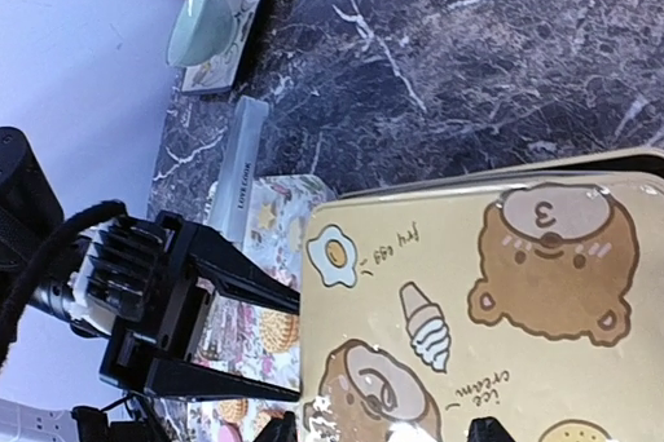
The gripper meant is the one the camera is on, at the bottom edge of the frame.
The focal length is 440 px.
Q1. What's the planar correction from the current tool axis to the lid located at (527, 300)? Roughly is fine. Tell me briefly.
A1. Shift it 48 millimetres right and 0 millimetres up.

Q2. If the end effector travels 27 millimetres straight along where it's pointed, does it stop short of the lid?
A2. yes

